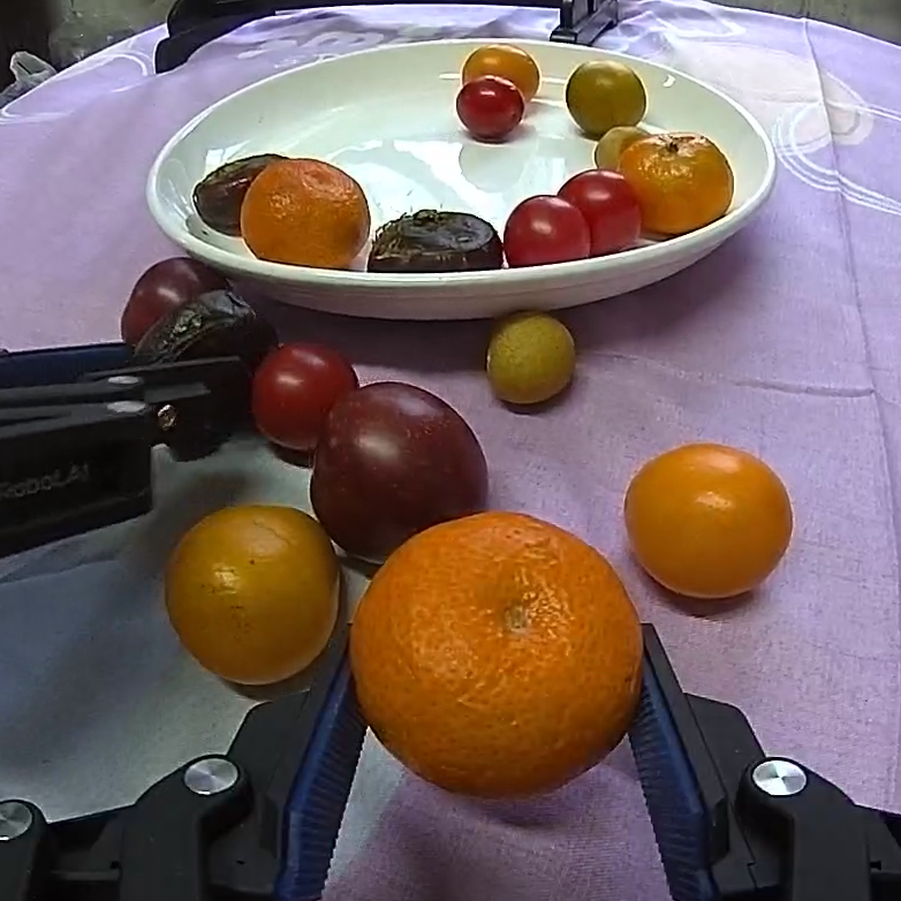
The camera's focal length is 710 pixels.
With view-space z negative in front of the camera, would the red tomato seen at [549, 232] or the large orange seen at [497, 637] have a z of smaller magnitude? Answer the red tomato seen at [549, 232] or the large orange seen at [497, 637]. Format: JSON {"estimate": "the large orange"}
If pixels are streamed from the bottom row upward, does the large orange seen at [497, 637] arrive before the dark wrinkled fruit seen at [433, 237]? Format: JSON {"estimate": "yes"}
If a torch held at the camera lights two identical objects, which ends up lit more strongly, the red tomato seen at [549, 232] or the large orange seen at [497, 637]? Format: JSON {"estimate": "the large orange"}
